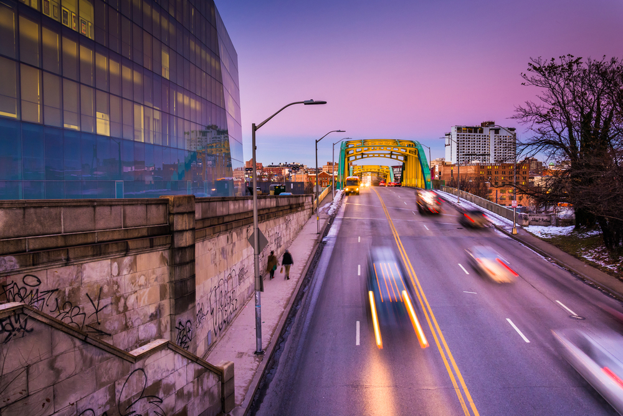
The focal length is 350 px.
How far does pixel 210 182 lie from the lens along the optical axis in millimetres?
35469

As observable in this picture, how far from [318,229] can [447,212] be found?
19453 mm

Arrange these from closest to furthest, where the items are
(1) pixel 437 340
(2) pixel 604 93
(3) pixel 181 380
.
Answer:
(3) pixel 181 380 < (1) pixel 437 340 < (2) pixel 604 93

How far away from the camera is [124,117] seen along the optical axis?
2331 centimetres

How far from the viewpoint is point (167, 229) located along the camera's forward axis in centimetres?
940

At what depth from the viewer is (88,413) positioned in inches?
213

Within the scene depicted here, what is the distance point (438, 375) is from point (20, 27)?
2259 centimetres

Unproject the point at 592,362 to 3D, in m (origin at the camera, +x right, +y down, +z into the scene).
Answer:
(8.44, 4.64, 10.60)

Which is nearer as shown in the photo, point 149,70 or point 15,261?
point 15,261

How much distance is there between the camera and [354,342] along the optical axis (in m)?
12.3

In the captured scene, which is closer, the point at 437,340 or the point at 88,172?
the point at 437,340

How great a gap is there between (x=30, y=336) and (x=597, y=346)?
15098 millimetres

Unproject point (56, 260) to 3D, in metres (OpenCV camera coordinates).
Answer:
(-4.82, 0.99, 6.67)

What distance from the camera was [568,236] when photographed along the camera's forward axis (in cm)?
2789

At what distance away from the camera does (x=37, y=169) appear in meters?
17.2

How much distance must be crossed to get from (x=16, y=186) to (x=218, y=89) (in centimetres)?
2560

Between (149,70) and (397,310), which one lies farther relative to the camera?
(149,70)

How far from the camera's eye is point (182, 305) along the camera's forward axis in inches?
379

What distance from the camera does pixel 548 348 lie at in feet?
37.8

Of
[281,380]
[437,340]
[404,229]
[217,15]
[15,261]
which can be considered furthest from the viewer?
[217,15]

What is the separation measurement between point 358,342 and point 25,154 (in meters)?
17.2

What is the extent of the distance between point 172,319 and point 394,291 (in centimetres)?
1106

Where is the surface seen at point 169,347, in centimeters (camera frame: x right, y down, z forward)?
(-279, 272, 692)
